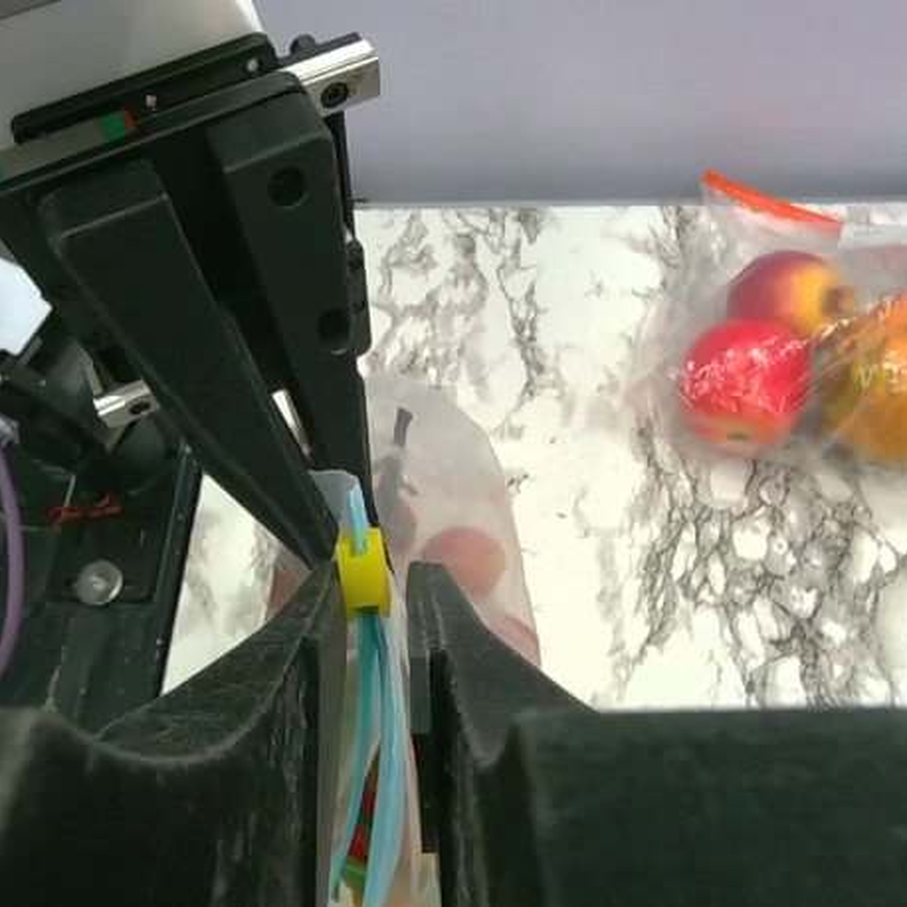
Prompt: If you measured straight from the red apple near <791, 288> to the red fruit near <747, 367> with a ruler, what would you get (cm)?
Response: 7.1

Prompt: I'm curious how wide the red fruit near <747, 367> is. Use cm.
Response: 7.1

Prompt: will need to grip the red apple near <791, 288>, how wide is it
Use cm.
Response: 7.2

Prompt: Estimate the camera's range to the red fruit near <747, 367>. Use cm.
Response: 45.9

